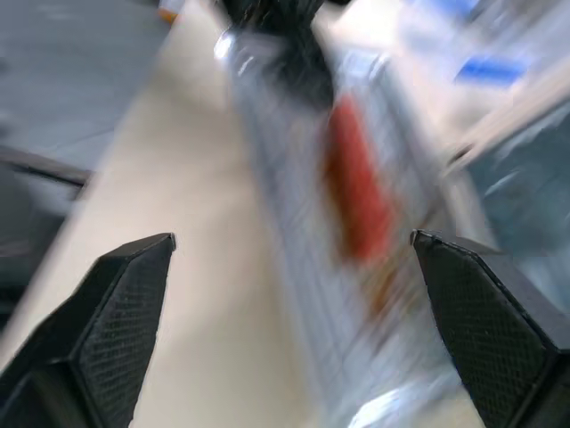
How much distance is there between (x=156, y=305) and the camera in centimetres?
8.6

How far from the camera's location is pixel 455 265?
81 mm

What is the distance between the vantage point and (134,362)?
7.3 cm

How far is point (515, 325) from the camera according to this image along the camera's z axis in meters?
0.06

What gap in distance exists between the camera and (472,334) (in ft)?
0.24

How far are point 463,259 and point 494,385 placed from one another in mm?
25

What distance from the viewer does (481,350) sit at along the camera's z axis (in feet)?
0.23

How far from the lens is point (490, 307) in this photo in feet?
0.22

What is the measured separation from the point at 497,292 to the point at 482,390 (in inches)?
0.83

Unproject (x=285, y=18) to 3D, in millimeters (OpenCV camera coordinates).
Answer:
(3, -113, 201)

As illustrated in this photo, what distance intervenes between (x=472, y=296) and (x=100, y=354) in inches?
2.86

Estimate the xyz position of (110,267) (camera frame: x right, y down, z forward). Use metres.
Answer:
(-0.034, 0.011, 0.070)

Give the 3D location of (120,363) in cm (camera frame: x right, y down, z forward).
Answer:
(-3.0, 2.8, 6.6)

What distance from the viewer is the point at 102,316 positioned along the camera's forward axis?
6.0 centimetres

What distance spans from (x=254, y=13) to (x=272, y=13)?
0.01 metres

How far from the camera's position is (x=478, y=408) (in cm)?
7.1

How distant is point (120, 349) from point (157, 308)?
0.02m

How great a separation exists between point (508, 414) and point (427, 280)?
0.126ft
